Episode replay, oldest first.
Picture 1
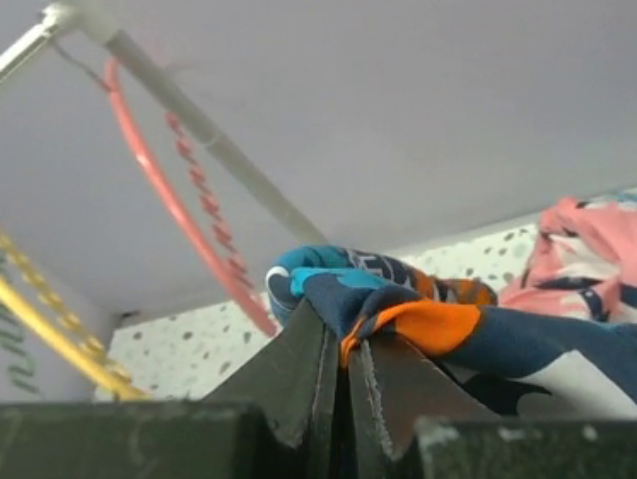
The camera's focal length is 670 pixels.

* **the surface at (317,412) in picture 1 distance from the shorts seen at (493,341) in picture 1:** 5.3 cm.
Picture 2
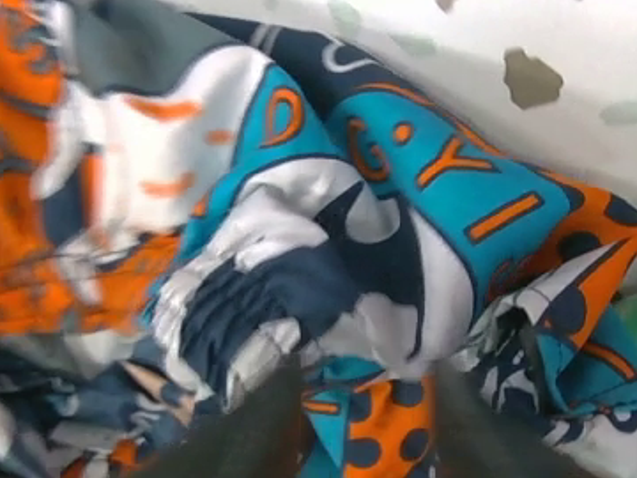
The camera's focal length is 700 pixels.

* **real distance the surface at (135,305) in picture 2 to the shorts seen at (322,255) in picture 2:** 8.8 cm.
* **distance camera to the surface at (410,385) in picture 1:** 8.4 cm.
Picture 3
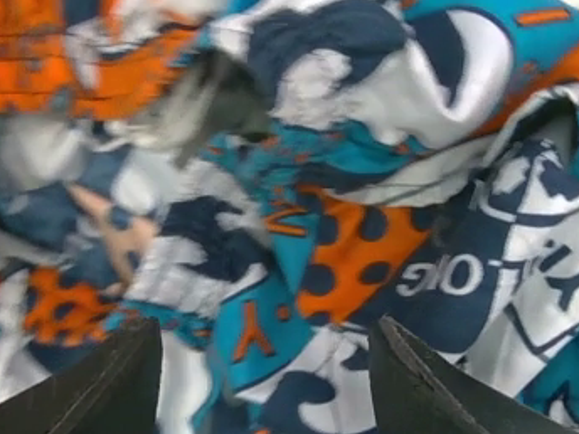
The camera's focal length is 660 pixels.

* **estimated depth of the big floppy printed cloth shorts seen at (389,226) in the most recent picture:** 23.2 cm.
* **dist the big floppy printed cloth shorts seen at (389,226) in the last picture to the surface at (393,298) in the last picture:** 3.0 cm.
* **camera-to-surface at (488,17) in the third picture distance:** 18.7 cm.
